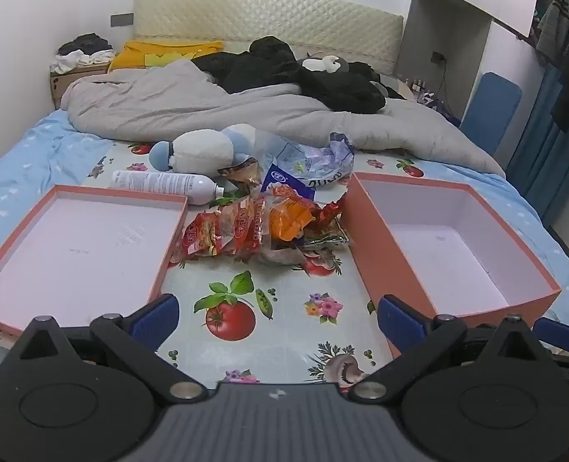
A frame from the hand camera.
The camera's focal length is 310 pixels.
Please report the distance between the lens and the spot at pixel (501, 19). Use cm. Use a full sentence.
The spot at pixel (501, 19) is at a depth of 128.9 cm.
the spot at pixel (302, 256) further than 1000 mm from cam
no
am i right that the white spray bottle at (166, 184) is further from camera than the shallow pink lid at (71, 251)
yes
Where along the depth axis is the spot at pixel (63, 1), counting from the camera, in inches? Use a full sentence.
In camera coordinates, the spot at pixel (63, 1) has a depth of 45.7 in.
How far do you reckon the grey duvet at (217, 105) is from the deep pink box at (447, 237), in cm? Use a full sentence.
The real-world distance between the grey duvet at (217, 105) and the deep pink box at (447, 237) is approximately 70.6 cm.
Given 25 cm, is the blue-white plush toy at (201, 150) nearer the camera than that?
no
